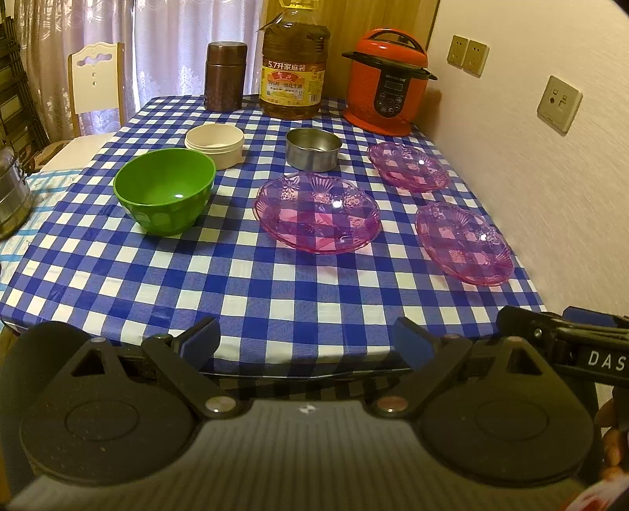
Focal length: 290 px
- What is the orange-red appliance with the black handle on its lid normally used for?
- It is normally used for cooking food.
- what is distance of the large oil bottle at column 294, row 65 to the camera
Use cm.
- 60.6 cm
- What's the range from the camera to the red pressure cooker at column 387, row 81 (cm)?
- 61.2 cm
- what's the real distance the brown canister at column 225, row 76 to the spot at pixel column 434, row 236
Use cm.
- 64.6 cm
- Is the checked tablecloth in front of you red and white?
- No, the checked tablecloth is blue and white.
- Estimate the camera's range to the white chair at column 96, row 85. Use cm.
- 108.8 cm
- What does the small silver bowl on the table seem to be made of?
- It seems to be made of metal, probably stainless steel.
